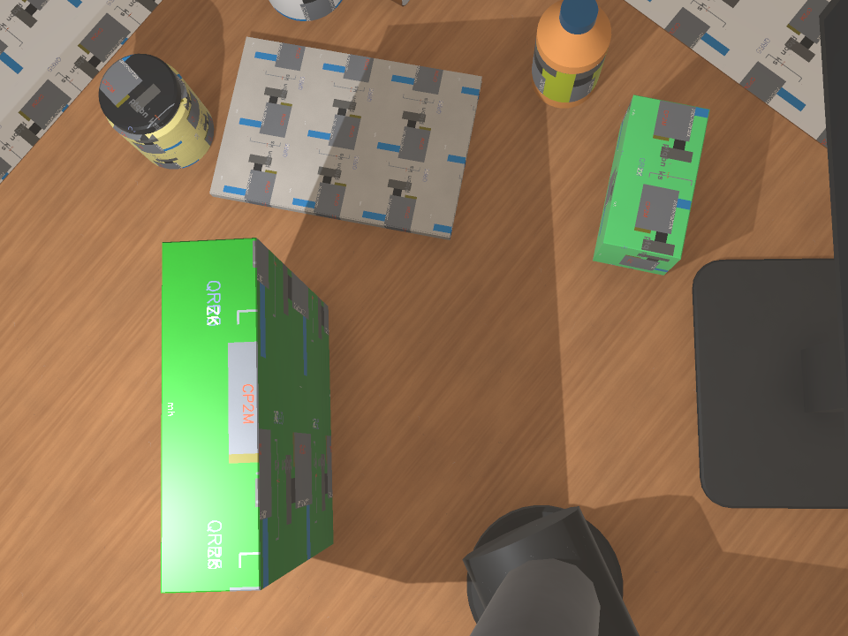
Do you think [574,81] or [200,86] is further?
[200,86]

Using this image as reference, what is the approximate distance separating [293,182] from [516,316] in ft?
0.792

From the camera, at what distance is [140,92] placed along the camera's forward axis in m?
0.794

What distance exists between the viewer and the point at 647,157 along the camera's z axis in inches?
31.27

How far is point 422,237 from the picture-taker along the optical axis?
87.4 centimetres

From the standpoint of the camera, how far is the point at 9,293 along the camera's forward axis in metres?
0.889

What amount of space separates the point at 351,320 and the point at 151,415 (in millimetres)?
203

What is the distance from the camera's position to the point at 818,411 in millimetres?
792

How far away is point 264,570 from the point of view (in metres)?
0.571

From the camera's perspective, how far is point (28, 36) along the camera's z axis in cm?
179.0

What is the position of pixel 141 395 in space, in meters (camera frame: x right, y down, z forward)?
(-0.261, 0.071, 0.868)

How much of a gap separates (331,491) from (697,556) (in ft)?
1.069

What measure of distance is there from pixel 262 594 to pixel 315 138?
1.373 feet

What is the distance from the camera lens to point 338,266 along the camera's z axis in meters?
0.874

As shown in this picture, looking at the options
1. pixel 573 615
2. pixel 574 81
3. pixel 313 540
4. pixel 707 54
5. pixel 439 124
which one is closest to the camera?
pixel 573 615

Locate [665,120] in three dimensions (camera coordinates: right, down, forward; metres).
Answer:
(0.205, -0.167, 0.798)

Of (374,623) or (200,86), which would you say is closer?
(374,623)
